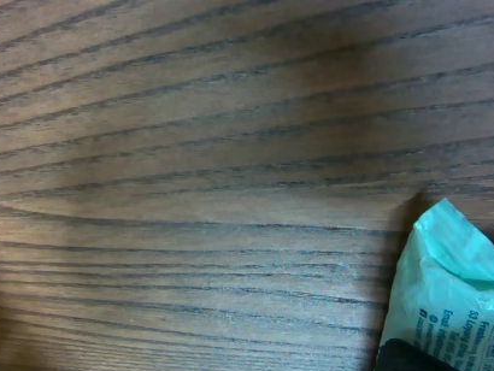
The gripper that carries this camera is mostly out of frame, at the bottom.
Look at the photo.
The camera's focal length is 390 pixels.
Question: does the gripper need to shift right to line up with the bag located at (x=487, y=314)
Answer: yes

